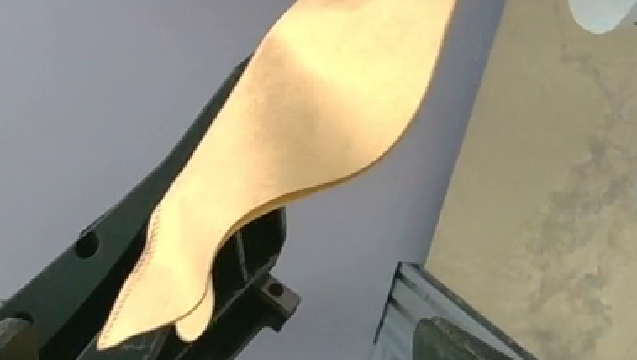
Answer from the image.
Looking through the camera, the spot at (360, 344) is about 83 centimetres away.
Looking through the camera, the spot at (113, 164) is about 67 centimetres away.
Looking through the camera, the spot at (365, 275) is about 80 centimetres away.
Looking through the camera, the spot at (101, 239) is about 23 centimetres away.
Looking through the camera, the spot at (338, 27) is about 17 centimetres away.
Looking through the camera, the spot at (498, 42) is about 72 centimetres away.
